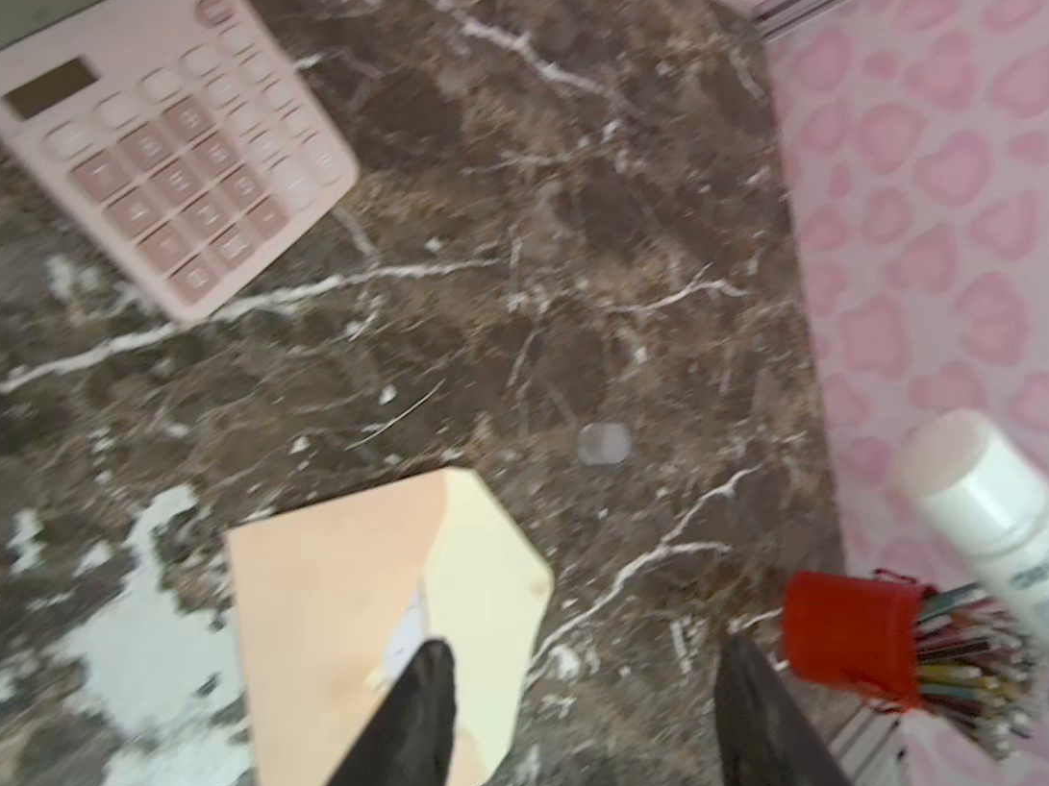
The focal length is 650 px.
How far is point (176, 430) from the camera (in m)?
0.286
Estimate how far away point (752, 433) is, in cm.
60.3
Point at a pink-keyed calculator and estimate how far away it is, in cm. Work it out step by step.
Position in the image: (92, 31)
Endpoints: (27, 169), (246, 2)
Span in pixels = sqrt((246 - 27)^2 + (169 - 2)^2) = 275 px
True span: about 11.8 cm
Distance from the camera = focal length * true span / span in pixels = 650 * 11.8 / 275 = 27.9 cm
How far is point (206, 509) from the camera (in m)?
0.288
